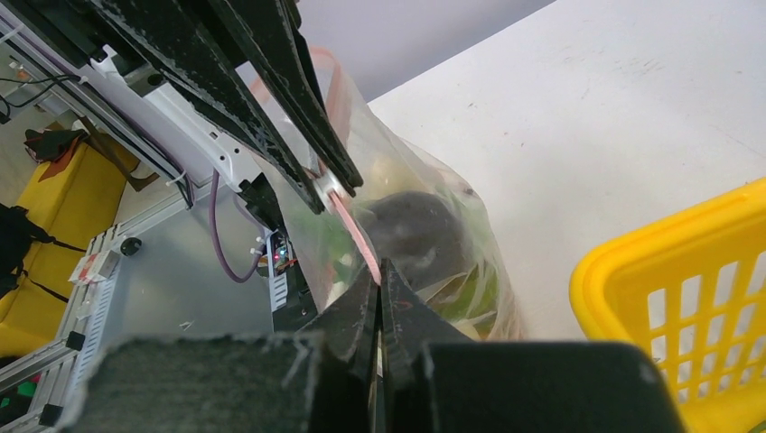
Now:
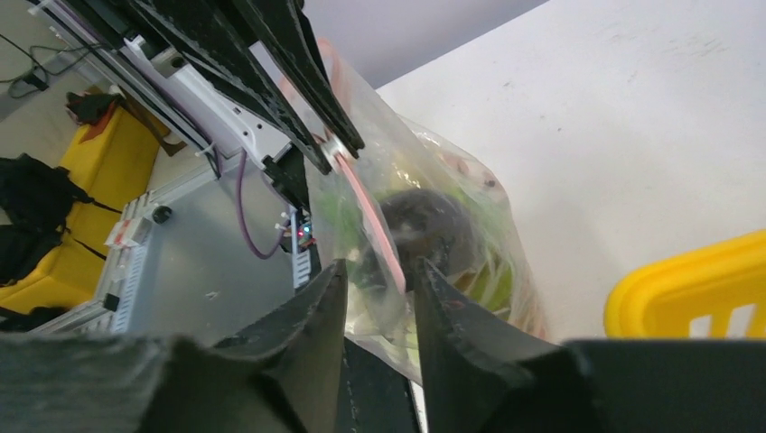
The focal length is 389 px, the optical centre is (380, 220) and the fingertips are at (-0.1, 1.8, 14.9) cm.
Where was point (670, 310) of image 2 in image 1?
[628, 286]
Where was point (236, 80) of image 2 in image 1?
[218, 106]
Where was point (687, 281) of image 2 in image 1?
[639, 256]
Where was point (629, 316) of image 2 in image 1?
[590, 291]
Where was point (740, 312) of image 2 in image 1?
[689, 284]
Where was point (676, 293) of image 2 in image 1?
[630, 268]
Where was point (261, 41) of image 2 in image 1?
[250, 62]
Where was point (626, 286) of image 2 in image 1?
[586, 264]
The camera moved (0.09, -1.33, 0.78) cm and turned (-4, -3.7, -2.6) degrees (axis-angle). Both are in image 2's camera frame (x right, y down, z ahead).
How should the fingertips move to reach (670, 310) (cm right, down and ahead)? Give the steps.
Match in image 1: (628, 286)
Lens distortion: small
Corrected for the turn = (628, 286) rotated by (4, 3.7, 2.6) degrees = (659, 273)
Shift in y = 273 - 310 = -37 px
Pixels from centre = 273 - 220 = 53 px
Depth = (focal length * move down - pixels from centre * move ahead) / shift = (389 * (-1.33) - 53 * 0.78) / (-37) = (-517.37 - 41.34) / (-37) = -558.71 / (-37) = 15.1 cm
Right of the camera: about 11.5 cm
Down from the camera: about 3.6 cm
From the fingertips = (right, down, depth) - fingertips = (11.5, 3.6, 15.1) - (-0.1, 1.8, 14.9) = (11.6, 1.8, 0.2) cm
Would the fingertips close on that exact spot? no
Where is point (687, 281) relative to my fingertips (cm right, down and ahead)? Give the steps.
Match in image 1: (639, 256)
Lens distortion: small
Corrected for the turn = (639, 256) rotated by (4, 3.7, 2.6) degrees = (674, 243)
Shift in y = 243 - 281 = -38 px
Pixels from centre = 243 - 220 = 23 px
Depth = (focal length * move down - pixels from centre * move ahead) / shift = (389 * (-1.33) - 23 * 0.78) / (-38) = (-517.37 - 17.94) / (-38) = -535.31 / (-38) = 14.1 cm
Right of the camera: about 11.4 cm
Down from the camera: about 2.3 cm
From the fingertips = (right, down, depth) - fingertips = (11.4, 2.3, 14.1) - (-0.1, 1.8, 14.9) = (11.5, 0.5, -0.8) cm
Would the fingertips close on that exact spot? no
